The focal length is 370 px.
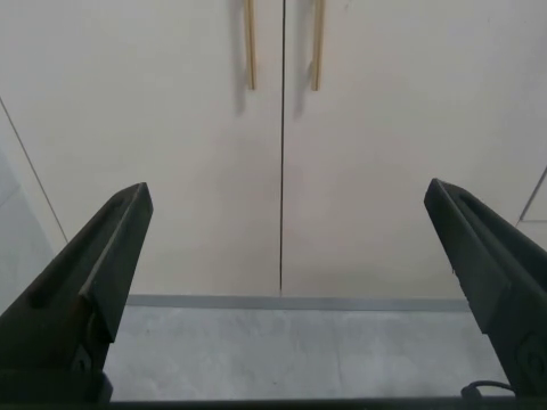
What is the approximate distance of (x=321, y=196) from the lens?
2.001ft

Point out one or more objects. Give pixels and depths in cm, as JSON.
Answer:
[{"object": "double cabinet doors", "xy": [282, 136], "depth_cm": 54.5}]

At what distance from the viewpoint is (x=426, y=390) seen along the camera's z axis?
0.736 m

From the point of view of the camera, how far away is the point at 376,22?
0.451 metres

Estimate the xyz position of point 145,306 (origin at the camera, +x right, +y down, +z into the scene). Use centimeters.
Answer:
(-31.2, 24.7, 88.2)

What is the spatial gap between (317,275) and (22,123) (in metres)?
0.559

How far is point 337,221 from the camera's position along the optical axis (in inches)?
25.26

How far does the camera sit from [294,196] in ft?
2.002

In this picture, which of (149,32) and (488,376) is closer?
(149,32)

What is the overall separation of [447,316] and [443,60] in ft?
2.041

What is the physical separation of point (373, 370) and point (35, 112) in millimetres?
771

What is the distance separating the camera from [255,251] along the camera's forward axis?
2.256 ft

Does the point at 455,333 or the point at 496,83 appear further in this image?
the point at 455,333

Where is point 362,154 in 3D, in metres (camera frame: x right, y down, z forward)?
(0.133, -0.076, 0.561)

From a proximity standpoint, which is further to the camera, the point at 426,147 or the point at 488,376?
the point at 488,376

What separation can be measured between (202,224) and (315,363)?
391 millimetres

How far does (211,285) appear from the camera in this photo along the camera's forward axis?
749 mm

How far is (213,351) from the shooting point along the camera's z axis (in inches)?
31.25
